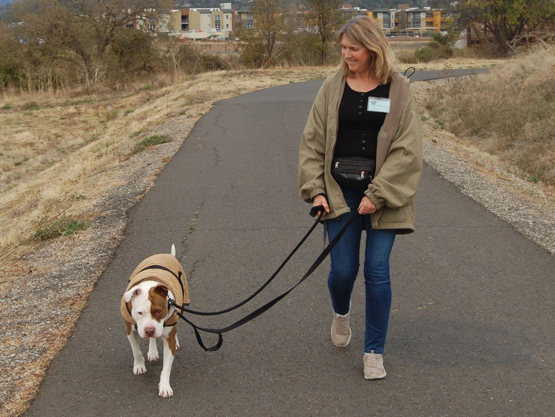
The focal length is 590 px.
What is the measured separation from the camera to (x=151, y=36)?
38562 millimetres

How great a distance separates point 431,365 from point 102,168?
923cm

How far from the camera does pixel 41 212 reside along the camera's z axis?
8797 mm

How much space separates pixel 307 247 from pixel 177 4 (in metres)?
41.6

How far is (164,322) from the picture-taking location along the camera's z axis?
3561 millimetres

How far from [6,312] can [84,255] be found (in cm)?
132

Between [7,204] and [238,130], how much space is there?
17.0 ft

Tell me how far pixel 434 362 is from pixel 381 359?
1.44 ft

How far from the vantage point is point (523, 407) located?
3.43 m

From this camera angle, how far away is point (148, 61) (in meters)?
38.7

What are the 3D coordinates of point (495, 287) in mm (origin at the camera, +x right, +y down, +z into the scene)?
(1914, 698, 5184)

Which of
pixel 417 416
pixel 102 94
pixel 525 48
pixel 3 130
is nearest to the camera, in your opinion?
pixel 417 416

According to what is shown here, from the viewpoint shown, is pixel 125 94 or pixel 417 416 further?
pixel 125 94

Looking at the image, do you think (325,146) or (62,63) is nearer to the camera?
(325,146)

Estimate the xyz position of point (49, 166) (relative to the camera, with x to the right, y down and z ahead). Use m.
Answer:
(-6.69, -1.23, 17.27)

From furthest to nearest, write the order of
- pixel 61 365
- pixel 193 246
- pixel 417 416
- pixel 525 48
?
pixel 525 48, pixel 193 246, pixel 61 365, pixel 417 416

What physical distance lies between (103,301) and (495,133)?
38.1ft

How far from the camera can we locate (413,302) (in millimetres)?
4922

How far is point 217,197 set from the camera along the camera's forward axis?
8.37 meters

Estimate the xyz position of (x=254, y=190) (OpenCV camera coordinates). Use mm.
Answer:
(-341, -269, 8703)

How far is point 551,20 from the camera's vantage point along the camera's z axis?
40.9 metres

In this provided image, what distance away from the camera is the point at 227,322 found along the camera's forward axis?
472 centimetres

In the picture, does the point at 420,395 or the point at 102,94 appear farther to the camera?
the point at 102,94
